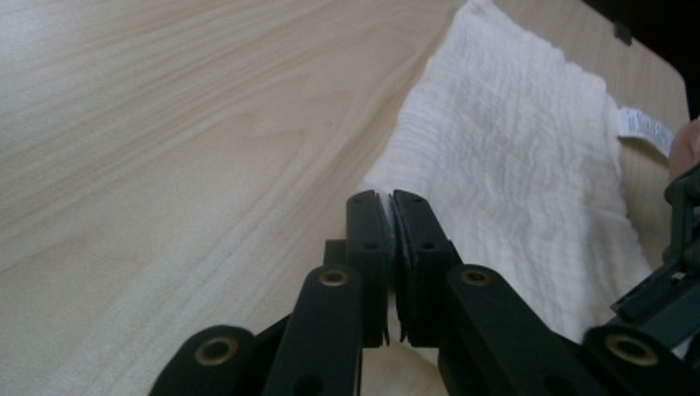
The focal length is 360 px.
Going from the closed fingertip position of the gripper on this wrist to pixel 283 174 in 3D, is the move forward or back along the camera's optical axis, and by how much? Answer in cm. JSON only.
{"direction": "forward", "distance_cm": 3.1}

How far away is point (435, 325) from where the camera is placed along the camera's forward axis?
77 mm

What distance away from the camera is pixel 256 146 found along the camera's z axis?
0.15m

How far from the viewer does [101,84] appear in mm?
134

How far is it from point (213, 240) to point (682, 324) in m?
0.14

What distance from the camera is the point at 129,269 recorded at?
10.7cm

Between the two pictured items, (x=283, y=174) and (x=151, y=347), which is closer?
(x=151, y=347)

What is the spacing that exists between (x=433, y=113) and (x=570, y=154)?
0.10 m

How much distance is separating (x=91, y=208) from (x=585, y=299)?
0.662 feet

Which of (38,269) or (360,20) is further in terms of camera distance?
(360,20)

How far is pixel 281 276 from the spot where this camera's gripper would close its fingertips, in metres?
0.04

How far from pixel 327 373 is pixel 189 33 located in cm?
16.7

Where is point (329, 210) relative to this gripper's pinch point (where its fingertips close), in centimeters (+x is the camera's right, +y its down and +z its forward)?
(-1.8, -0.3, 3.0)

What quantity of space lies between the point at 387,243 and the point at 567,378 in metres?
0.05

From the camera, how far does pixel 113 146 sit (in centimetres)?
12.4

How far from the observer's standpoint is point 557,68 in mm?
281

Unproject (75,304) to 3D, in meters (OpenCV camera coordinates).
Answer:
(-0.076, 0.029, 0.098)

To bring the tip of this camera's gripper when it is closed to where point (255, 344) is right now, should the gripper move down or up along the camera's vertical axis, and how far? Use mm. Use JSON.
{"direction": "down", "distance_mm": 17}

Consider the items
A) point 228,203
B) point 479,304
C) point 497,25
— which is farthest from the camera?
point 497,25

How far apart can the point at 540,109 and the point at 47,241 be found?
26.9cm

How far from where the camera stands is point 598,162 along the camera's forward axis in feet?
0.77

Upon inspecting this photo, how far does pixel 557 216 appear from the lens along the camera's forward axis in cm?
19.0

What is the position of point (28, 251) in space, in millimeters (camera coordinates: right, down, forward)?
(-91, 15, 100)

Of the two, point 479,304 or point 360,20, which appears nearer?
point 479,304

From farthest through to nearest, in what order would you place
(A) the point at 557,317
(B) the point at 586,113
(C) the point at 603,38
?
(C) the point at 603,38 → (B) the point at 586,113 → (A) the point at 557,317

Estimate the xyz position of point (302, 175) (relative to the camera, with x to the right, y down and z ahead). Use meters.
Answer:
(-0.019, -0.009, 0.148)

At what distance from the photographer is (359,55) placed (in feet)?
0.67
